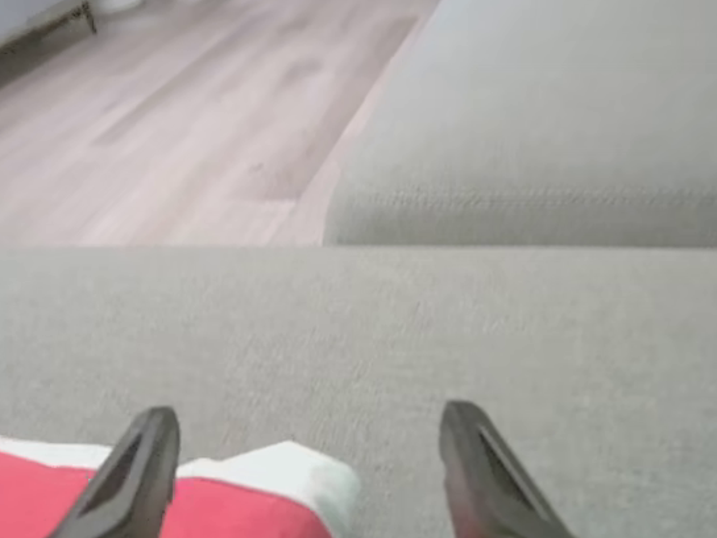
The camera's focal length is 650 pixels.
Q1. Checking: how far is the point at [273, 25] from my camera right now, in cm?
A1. Approximately 251.2 centimeters.

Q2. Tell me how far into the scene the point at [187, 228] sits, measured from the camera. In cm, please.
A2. Approximately 129.1 centimeters.

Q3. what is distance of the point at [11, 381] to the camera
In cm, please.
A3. Approximately 32.5 centimeters.

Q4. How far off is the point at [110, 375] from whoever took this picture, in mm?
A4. Approximately 319 millimeters.

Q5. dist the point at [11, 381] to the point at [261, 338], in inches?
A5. Approximately 5.4 inches.

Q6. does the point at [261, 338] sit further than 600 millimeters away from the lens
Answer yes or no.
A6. No.

